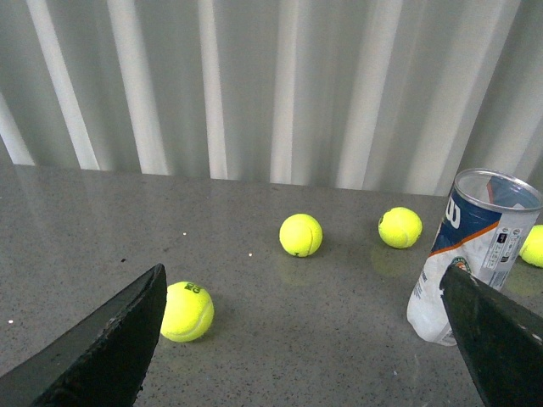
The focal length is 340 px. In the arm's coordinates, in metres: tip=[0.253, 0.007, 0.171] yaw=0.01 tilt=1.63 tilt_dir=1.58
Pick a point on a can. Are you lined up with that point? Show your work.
Can: pixel (475, 255)
Going straight down, the gripper lands: below the picture
Error right in the picture ≈ 0.190 m
Error up in the picture ≈ 0.183 m
Picture right, in the arm's axes = (cos(yaw), sin(yaw)) = (cos(0.01), sin(0.01)) = (1.000, 0.010)
Picture up, in the arm's axes = (-sin(yaw), cos(yaw)) = (-0.010, 1.000)
Move = error right × picture right + error up × picture up = 0.190 × (1.000, 0.010) + 0.183 × (-0.010, 1.000) = (0.188, 0.185) m
Target = tip + move = (0.253, 0.007) + (0.188, 0.185) = (0.441, 0.192) m
Distance to move = √(0.188² + 0.185²) = 0.264 m
Lined up (within 0.02 m)? 0.264 ≥ 0.02, so no
